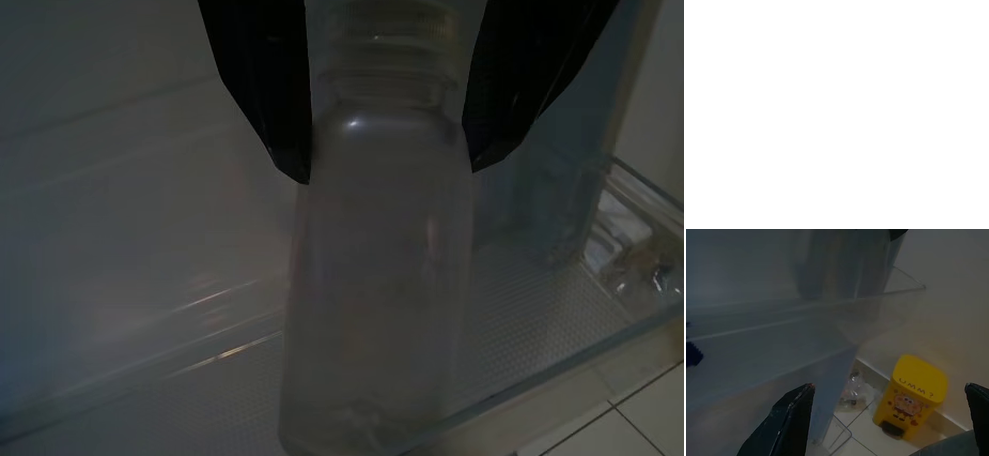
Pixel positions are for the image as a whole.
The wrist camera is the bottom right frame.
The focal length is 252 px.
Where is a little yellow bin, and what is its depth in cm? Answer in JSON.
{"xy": [916, 395], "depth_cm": 95.8}
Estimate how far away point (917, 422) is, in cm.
102.9
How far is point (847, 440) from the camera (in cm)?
99.0
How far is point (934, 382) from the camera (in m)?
1.020
